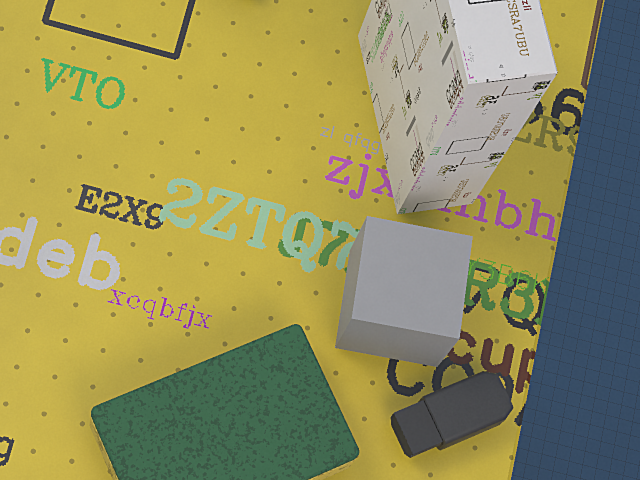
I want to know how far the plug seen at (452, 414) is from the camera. 0.846 m
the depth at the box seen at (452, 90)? 0.768 m
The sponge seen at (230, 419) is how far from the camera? 0.820 m
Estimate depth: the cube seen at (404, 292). 0.827 m
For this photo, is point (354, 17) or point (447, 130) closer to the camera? Point (447, 130)
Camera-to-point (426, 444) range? 0.841 m
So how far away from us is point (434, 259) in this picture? 0.834 m
